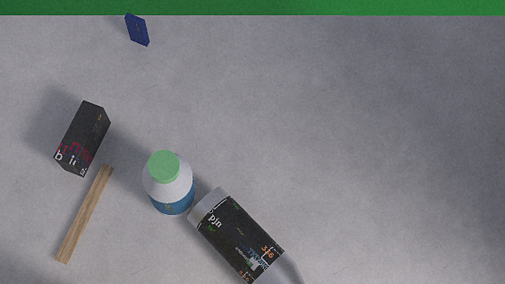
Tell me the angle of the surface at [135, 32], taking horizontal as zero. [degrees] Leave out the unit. 90
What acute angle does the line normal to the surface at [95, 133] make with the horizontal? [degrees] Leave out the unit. 1
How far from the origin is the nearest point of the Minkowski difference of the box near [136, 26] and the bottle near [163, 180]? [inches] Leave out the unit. 7
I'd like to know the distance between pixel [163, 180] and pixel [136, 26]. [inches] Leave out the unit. 9
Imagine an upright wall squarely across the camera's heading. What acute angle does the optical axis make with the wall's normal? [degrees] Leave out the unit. 69
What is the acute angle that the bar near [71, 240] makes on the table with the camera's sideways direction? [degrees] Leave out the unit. 69
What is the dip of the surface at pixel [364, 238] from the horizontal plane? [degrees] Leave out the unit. 0
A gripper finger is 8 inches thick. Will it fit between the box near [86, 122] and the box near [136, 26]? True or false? false
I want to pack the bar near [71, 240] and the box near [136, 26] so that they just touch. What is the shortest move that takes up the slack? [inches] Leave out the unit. 6
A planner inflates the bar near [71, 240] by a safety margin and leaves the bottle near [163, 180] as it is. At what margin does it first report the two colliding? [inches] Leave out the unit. 2
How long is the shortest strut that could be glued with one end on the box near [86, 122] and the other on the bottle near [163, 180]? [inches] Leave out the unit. 3
